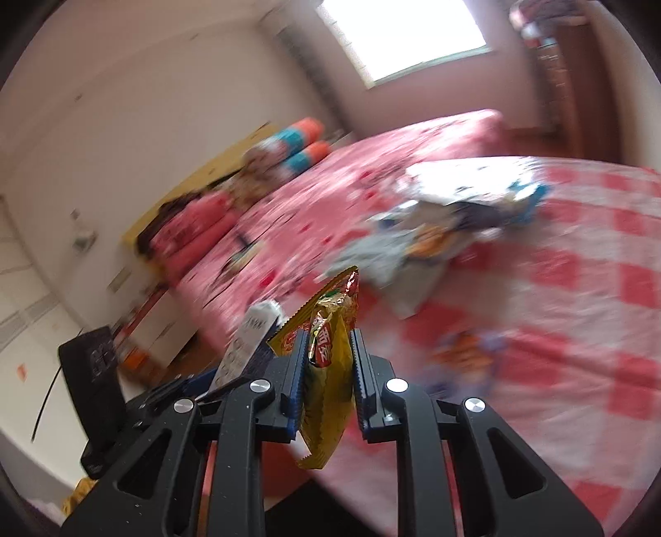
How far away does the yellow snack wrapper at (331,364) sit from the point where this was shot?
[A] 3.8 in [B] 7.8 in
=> [A]
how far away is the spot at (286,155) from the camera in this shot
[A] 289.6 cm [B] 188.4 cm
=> [B]
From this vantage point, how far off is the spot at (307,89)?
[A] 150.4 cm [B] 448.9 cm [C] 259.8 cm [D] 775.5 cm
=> [C]
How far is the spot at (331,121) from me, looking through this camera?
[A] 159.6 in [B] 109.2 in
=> [B]
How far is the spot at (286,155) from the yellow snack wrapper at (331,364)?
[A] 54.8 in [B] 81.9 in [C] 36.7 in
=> [B]
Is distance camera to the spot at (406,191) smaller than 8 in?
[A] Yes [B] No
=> [B]
